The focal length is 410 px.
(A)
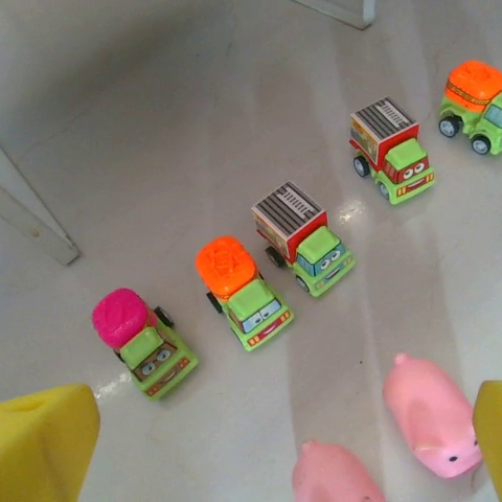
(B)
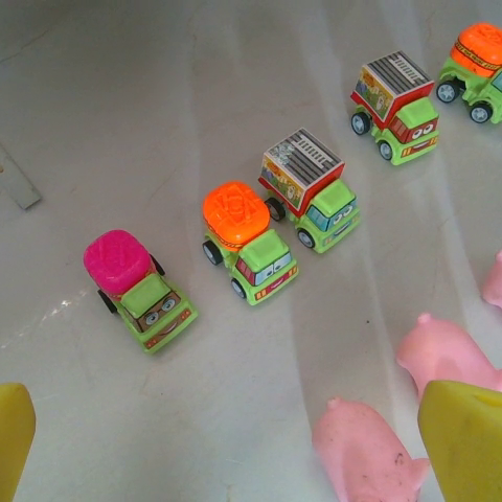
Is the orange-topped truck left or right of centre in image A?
right

